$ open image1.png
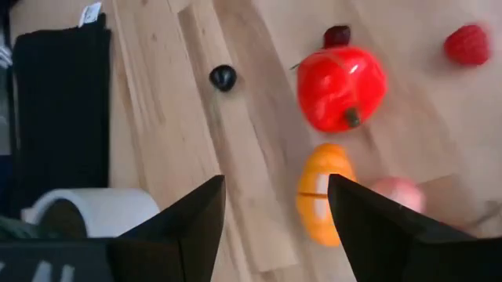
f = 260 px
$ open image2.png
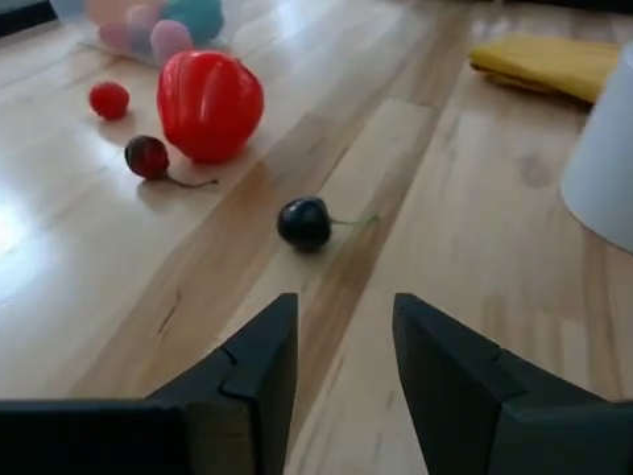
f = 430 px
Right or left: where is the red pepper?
left
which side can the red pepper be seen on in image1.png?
right
